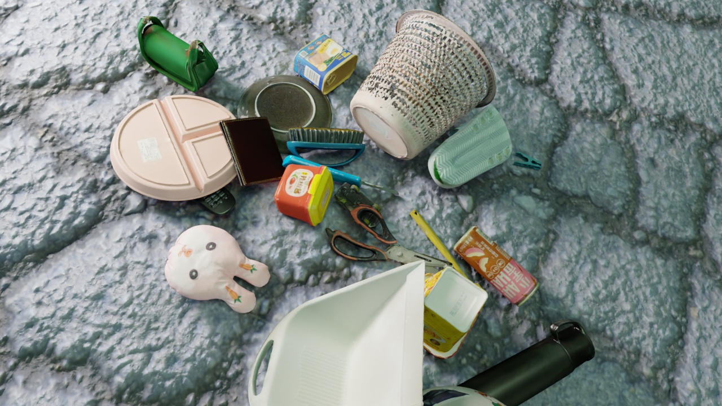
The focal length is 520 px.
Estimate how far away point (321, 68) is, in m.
0.980
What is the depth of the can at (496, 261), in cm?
88.2
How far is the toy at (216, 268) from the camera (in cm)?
81.8
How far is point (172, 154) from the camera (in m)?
0.880
